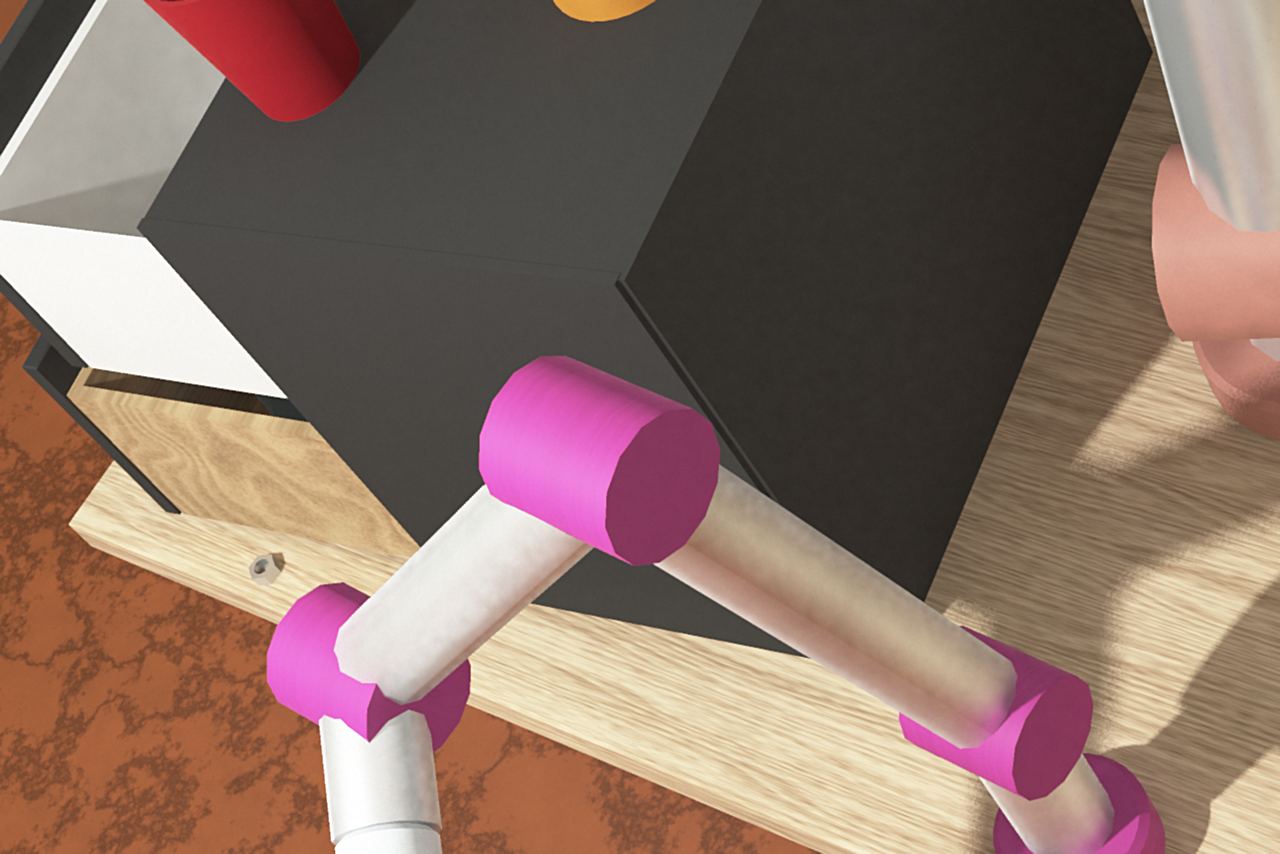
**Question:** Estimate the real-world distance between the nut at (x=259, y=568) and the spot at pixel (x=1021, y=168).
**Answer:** 1.7 feet

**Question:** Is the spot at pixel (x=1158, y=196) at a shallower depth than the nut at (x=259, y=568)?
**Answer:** yes

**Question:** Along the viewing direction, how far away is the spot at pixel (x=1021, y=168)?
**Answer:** 5.1 feet

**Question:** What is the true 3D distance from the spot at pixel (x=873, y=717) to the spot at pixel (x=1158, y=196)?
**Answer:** 1.0 feet

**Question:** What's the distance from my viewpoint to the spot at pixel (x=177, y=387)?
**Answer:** 5.7 feet

